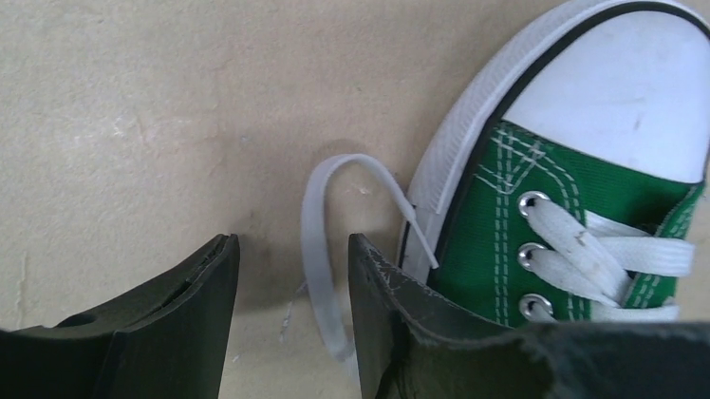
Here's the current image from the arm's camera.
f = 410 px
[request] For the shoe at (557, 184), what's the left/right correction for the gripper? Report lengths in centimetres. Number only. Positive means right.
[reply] 8.2
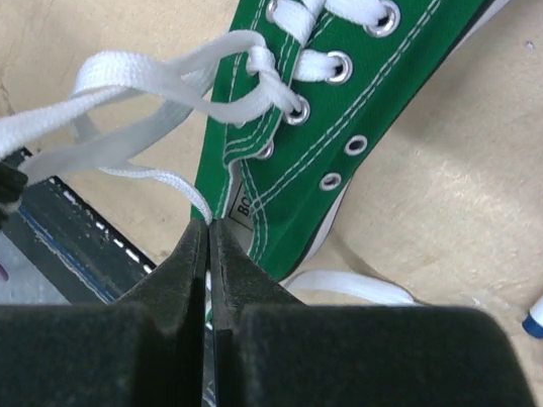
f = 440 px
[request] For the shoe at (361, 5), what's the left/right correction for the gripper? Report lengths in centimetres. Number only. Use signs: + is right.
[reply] 4.1
